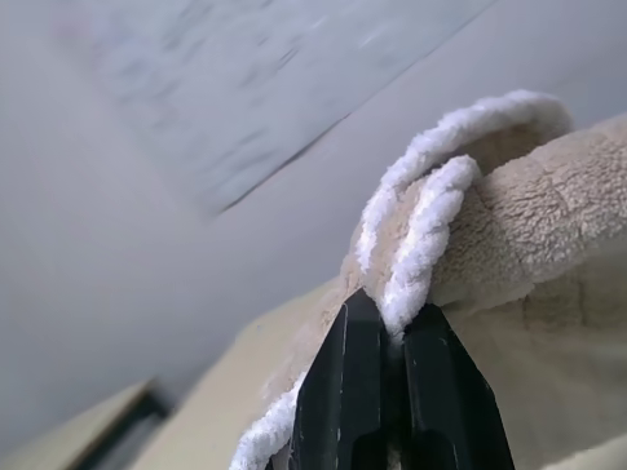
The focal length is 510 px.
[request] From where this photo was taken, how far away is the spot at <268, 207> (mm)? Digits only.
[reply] 1149
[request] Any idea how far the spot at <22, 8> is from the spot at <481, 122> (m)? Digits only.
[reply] 1.317
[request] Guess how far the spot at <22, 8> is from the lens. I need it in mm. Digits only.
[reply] 1154
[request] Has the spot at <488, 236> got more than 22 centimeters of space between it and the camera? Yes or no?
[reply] No
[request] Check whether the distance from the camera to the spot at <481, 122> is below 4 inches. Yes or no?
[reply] No
